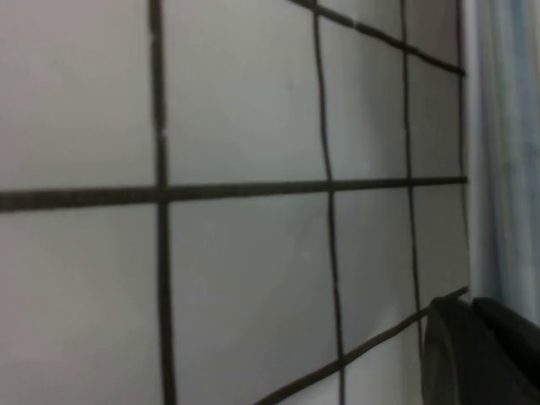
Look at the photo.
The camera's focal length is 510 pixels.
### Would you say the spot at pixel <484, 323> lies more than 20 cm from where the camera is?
no

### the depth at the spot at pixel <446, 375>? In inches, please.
3.8 in

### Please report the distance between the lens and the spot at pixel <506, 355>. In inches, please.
3.4 in

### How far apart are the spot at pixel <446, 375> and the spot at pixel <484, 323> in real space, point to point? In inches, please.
0.5 in

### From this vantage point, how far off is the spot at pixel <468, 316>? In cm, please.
10.0 cm

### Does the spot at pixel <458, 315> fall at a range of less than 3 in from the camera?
no

